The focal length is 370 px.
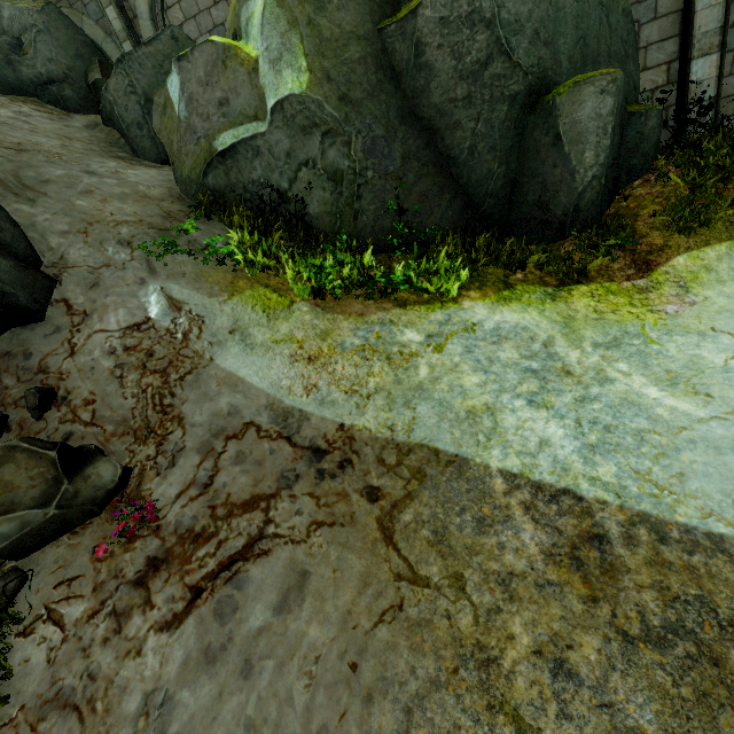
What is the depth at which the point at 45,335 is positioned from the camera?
4.95 meters

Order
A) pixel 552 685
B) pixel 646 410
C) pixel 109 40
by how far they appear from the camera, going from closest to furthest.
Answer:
pixel 552 685 → pixel 646 410 → pixel 109 40

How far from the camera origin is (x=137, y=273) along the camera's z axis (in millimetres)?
5602

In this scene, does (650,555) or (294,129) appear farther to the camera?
(294,129)

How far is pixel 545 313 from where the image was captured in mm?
5137

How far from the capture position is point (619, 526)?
2.96 m

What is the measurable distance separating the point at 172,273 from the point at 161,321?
1.02m

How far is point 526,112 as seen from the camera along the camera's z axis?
6.14 m

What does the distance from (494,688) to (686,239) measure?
6.18m

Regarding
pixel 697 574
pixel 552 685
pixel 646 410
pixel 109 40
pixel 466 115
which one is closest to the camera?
pixel 552 685

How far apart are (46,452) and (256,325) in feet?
8.76

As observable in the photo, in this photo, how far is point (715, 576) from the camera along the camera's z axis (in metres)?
2.58

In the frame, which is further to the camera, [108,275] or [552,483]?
[108,275]

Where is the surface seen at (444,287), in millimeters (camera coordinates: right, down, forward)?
(1180, -1215, 5594)

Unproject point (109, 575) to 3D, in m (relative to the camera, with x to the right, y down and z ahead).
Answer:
(-2.36, 1.91, 3.36)

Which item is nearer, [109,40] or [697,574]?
[697,574]

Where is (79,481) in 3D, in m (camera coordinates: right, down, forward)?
(-2.82, 1.12, 3.60)

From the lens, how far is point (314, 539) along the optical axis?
339 cm

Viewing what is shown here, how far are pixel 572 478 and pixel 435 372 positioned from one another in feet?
6.15

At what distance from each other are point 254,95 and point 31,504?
7.02 m

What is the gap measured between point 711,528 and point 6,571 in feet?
20.1

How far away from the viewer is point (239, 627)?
9.89ft

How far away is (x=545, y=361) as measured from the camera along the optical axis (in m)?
4.46
